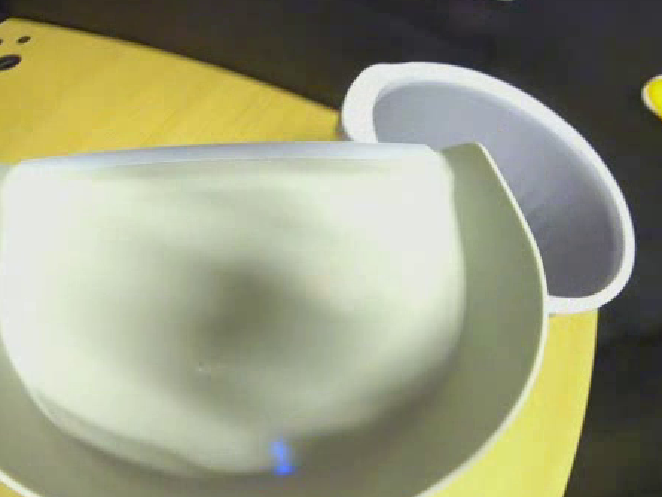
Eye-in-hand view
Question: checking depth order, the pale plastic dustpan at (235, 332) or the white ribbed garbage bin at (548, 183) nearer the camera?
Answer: The pale plastic dustpan.

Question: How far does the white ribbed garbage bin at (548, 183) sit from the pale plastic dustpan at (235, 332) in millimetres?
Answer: ~351 millimeters.

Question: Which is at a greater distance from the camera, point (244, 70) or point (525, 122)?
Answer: Point (244, 70).

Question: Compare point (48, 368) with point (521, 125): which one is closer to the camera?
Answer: Point (48, 368).

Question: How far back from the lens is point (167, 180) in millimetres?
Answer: ~167 millimeters.

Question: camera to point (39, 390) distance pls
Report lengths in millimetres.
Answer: ~135 millimeters.

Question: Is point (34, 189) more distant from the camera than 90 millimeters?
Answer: Yes.

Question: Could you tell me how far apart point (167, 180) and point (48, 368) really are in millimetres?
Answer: ~90 millimeters.

